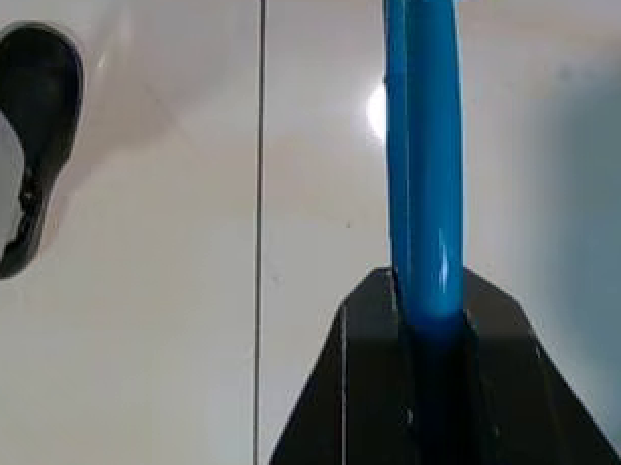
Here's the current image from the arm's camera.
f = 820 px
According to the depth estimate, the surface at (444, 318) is 84 millimeters from the camera.
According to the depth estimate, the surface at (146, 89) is 622 millimeters from the camera.
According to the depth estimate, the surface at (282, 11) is 608 millimeters from the camera.
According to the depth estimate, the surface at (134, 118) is 630 millimeters from the camera.
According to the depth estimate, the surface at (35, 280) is 673 millimeters from the camera.
